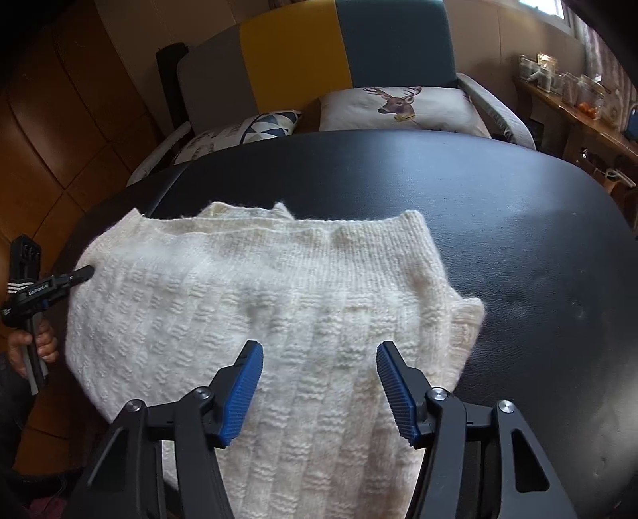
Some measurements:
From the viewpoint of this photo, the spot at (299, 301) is 6.7 inches away.
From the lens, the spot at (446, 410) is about 2.4 inches away.
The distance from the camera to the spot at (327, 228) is 8.3 inches.
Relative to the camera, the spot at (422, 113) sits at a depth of 19.7 inches.
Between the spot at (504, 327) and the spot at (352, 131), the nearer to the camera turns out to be the spot at (504, 327).
